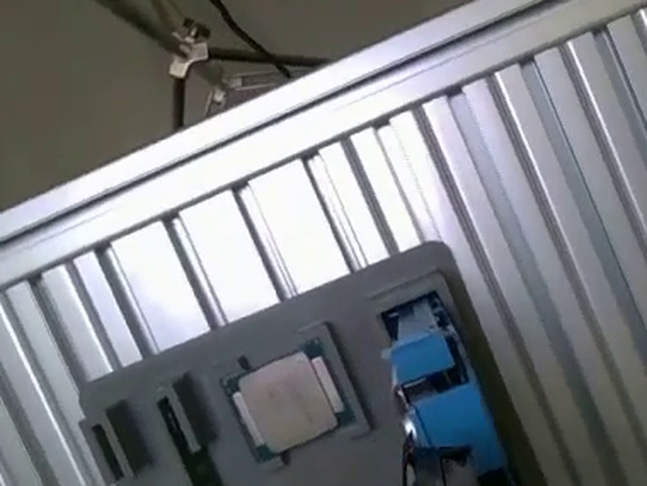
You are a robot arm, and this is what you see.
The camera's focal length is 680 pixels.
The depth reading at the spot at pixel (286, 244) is 13.9 in.
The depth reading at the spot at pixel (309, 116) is 14.0 in.
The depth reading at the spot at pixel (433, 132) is 13.8 in.
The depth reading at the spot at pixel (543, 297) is 13.4 in.
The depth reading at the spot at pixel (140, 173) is 14.3 in.
